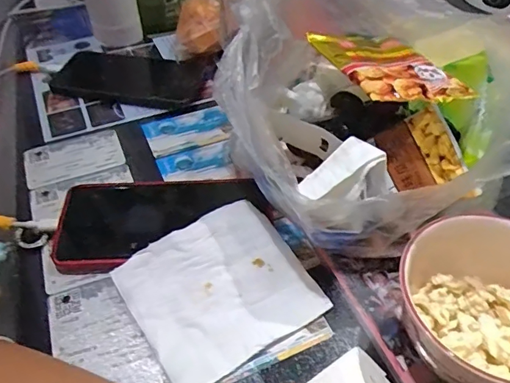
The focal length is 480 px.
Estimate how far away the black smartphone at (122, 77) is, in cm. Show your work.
Edges: (51, 76), (206, 82)
True size parallel to the image plane ~ 17.8 cm
Apparent size = sqrt((206 - 51)**2 + (82 - 76)**2) = 155 px
Depth = focal length * true size / apparent size = 480 * 17.8 / 155 = 55.1 cm
